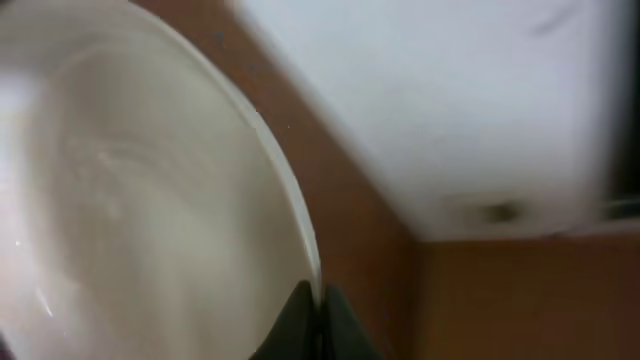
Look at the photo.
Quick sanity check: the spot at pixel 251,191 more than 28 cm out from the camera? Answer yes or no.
no

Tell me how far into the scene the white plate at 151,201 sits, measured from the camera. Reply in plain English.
It's 14.6 cm away.

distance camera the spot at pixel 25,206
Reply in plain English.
The depth is 15.8 cm.

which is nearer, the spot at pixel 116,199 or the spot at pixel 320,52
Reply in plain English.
The spot at pixel 116,199 is nearer the lens.

